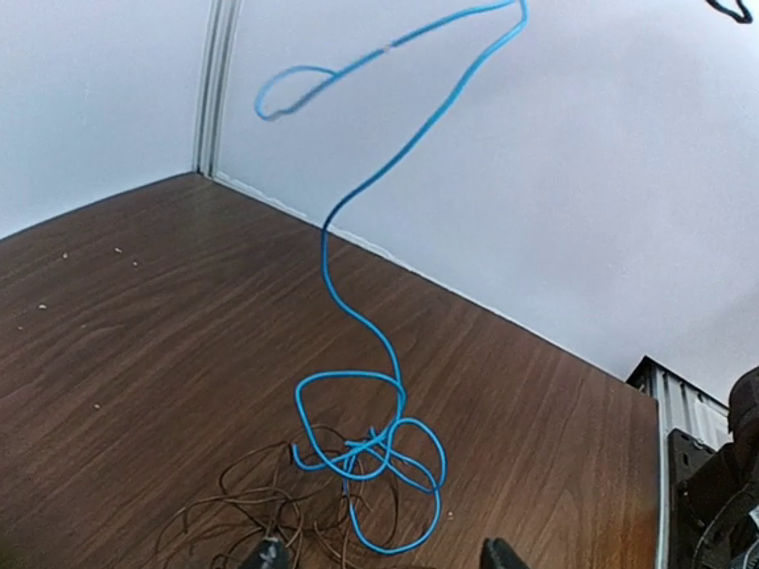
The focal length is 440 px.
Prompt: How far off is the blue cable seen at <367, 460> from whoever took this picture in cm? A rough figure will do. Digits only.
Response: 29

